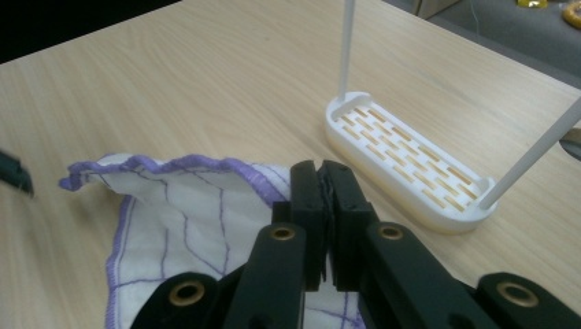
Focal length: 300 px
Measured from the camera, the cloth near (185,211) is 23.7 cm away.
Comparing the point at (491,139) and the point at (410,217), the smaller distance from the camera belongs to the point at (410,217).
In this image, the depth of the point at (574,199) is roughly 25.3 cm.
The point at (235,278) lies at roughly 6.6 cm from the camera.
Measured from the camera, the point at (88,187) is 27.4 cm away.
